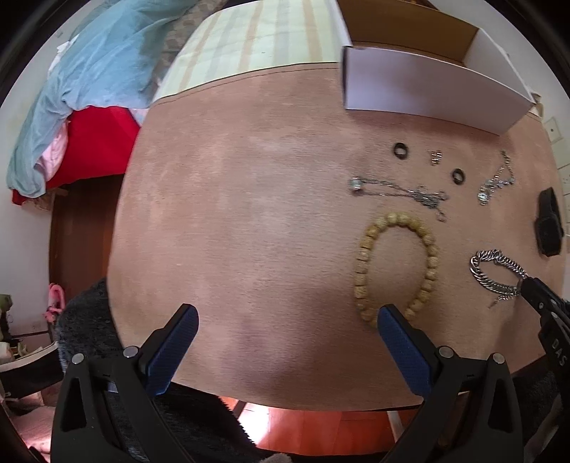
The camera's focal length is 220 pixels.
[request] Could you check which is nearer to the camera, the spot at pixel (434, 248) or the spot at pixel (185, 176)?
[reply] the spot at pixel (434, 248)
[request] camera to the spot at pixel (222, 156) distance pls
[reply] roughly 17.5 cm
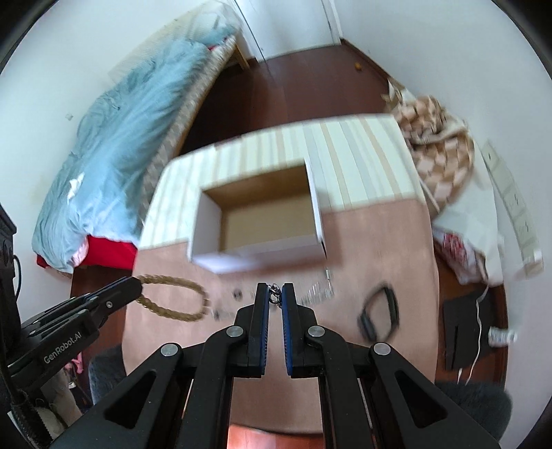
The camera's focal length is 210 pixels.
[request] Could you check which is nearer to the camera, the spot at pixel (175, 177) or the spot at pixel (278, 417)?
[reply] the spot at pixel (278, 417)
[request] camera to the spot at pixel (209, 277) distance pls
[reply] roughly 33.8 cm
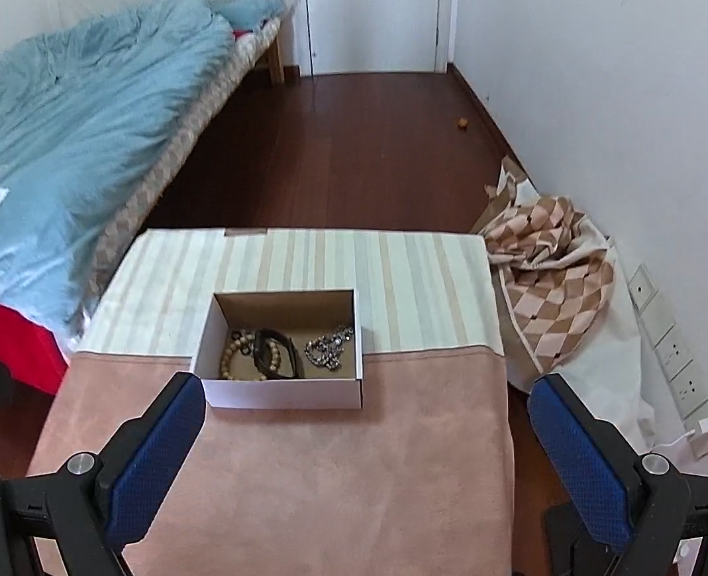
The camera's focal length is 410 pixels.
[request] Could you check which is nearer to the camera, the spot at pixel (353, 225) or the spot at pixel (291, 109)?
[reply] the spot at pixel (353, 225)
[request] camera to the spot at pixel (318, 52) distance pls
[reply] roughly 223.7 cm
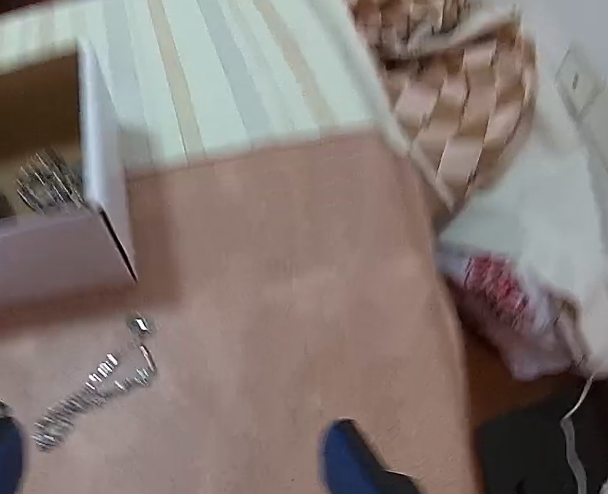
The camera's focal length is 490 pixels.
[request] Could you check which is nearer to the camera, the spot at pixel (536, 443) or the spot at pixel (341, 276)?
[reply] the spot at pixel (341, 276)
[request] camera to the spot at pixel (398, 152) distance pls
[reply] roughly 31.3 cm
